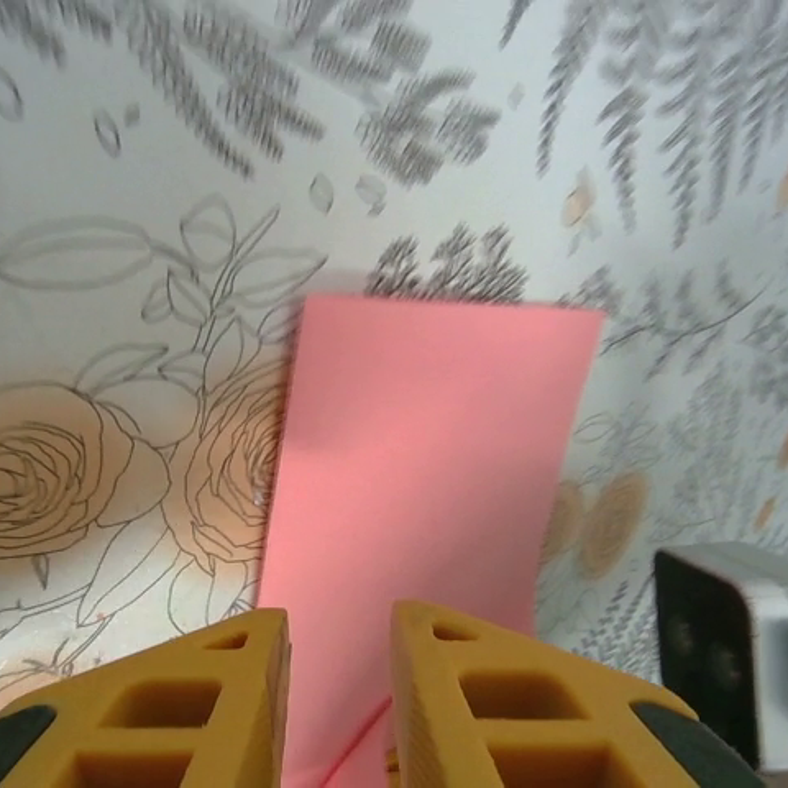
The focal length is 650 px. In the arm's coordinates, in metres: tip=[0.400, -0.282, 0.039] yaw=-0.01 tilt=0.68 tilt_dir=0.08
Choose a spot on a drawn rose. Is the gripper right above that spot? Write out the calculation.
Drawn rose: pixel (32, 463)
Going straight down, the gripper lands at: (235, 544)
Offset right in the picture ≈ -0.030 m
Offset up in the picture ≈ 0.027 m
Picture right, in the arm's axes = (cos(yaw), sin(yaw)) = (cos(-0.01), sin(-0.01)) = (1.000, -0.010)
Picture up, in the arm's axes = (-sin(yaw), cos(yaw)) = (0.010, 1.000)
Move = offset right × picture right + offset up × picture up = -0.030 × (1.000, -0.010) + 0.027 × (0.010, 1.000) = (-0.030, 0.027) m
Target = tip + move = (0.400, -0.282) + (-0.030, 0.027) = (0.370, -0.255) m
Length of the move = √((-0.030)² + 0.027²) = 0.040 m
Lined up (within 0.02 m)? 0.040 ≥ 0.02, so no
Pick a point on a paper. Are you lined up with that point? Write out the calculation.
Paper: pixel (429, 411)
Going straight down, the gripper lands at: (235, 544)
Offset right in the picture ≈ 0.047 m
Offset up in the picture ≈ 0.012 m
Picture right, in the arm's axes = (cos(yaw), sin(yaw)) = (cos(-0.01), sin(-0.01)) = (1.000, -0.010)
Picture up, in the arm's axes = (-sin(yaw), cos(yaw)) = (0.010, 1.000)
Move = offset right × picture right + offset up × picture up = 0.047 × (1.000, -0.010) + 0.012 × (0.010, 1.000) = (0.047, 0.012) m
Target = tip + move = (0.400, -0.282) + (0.047, 0.012) = (0.447, -0.270) m
Length of the move = √(0.047² + 0.012²) = 0.049 m
Lined up (within 0.02 m)? 0.049 ≥ 0.02, so no
